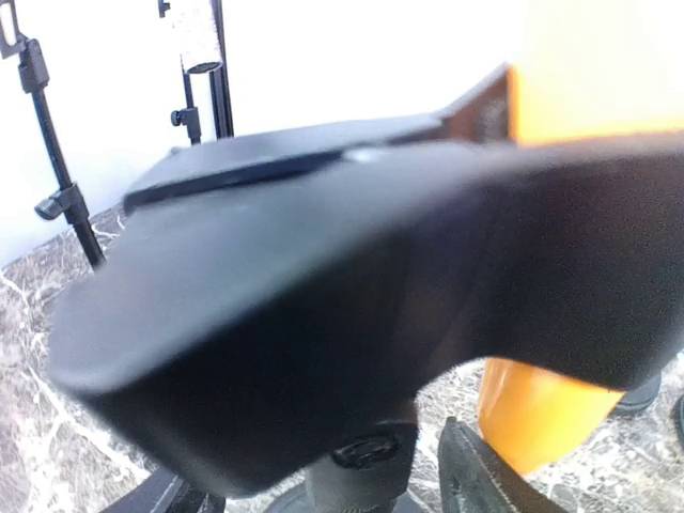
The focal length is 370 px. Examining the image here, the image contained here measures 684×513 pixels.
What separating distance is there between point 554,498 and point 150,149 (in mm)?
768

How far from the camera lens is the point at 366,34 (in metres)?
0.483

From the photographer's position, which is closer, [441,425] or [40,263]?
[441,425]

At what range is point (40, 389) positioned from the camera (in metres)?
0.245

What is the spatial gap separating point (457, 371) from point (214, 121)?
69.4 cm

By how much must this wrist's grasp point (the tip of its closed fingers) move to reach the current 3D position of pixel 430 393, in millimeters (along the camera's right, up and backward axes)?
(75, -53, -170)

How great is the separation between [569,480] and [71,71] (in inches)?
31.29

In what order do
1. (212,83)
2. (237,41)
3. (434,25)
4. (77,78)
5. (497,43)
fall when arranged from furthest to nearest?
(212,83) > (237,41) > (77,78) > (434,25) > (497,43)

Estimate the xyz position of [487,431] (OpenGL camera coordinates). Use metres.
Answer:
(0.036, -0.040, -0.073)

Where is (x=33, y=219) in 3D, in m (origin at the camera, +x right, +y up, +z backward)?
(-0.500, 0.063, -0.471)

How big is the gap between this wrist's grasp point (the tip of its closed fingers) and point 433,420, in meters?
0.178

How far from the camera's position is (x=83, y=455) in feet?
0.664

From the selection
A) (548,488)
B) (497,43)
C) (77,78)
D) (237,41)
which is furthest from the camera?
(237,41)

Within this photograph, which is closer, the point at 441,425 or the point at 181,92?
the point at 441,425

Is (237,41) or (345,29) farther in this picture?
(237,41)

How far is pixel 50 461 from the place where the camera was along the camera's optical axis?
0.192 meters

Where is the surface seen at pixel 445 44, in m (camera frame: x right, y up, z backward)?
(0.154, 0.290, -0.426)

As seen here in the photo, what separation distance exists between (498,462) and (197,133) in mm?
472

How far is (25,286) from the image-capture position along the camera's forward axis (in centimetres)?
36.4

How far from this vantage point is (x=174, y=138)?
2.182 feet

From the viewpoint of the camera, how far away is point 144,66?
550mm

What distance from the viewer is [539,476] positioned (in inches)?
7.64

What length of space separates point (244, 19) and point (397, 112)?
0.364m

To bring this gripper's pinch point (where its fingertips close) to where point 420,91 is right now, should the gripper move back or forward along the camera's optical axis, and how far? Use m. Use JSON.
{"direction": "forward", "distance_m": 0.389}

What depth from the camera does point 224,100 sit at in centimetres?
70.6

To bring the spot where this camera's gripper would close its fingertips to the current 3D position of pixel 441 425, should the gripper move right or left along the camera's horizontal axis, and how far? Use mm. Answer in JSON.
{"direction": "right", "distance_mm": 79}

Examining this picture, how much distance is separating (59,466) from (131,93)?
0.602 m
